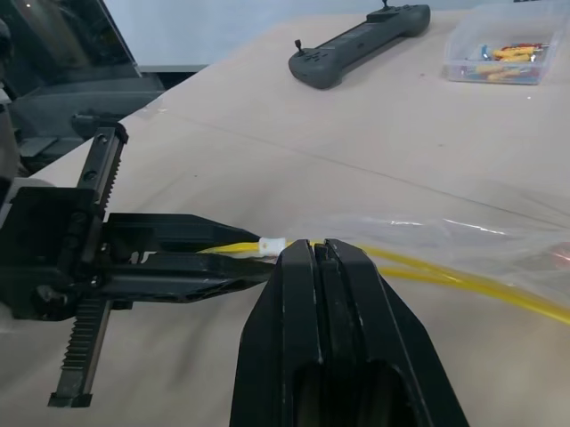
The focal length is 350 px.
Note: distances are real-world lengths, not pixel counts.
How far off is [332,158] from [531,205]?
0.16 m

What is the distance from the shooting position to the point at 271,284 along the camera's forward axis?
7.4 centimetres

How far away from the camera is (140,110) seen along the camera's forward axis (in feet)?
1.93

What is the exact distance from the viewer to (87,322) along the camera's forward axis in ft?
0.45

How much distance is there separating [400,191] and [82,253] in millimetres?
227

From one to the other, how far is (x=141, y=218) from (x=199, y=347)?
0.11 meters

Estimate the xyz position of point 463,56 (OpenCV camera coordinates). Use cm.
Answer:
(20.9, -18.2, 39.2)

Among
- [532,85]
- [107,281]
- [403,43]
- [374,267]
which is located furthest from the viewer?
[403,43]

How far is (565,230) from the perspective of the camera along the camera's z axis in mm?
216

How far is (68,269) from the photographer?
12.5cm

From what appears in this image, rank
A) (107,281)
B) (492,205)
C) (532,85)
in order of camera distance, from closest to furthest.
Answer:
(107,281) < (492,205) < (532,85)

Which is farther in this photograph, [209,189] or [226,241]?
[209,189]

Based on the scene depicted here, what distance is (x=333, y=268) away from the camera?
7.7 cm

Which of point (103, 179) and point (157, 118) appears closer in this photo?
point (103, 179)

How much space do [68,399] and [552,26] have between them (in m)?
0.53

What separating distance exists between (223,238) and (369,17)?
1.608ft

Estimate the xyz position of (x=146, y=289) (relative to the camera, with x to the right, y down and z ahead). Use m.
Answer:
(-0.052, 0.029, 0.136)

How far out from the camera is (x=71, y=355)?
0.13 metres

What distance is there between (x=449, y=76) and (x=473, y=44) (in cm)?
6.5

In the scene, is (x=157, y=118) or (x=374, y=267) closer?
(x=374, y=267)

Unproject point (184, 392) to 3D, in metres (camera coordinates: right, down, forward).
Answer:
(-0.056, 0.104, 0.206)

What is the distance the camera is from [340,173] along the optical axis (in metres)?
0.31

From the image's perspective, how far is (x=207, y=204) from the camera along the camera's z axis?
1.104ft
